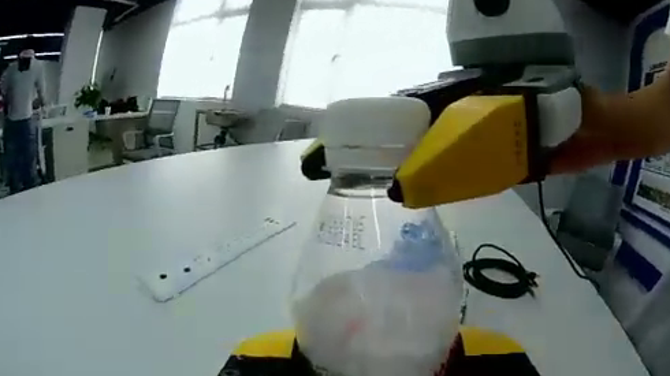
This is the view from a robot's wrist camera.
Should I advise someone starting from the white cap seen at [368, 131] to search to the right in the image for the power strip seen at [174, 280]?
no
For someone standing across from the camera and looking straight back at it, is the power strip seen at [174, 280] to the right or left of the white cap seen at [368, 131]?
right
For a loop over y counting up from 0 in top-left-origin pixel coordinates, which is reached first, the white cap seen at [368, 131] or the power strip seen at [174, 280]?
the white cap
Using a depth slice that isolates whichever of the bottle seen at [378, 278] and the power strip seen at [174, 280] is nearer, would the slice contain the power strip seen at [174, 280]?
no
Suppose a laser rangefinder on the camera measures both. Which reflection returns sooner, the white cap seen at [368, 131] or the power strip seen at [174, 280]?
the white cap
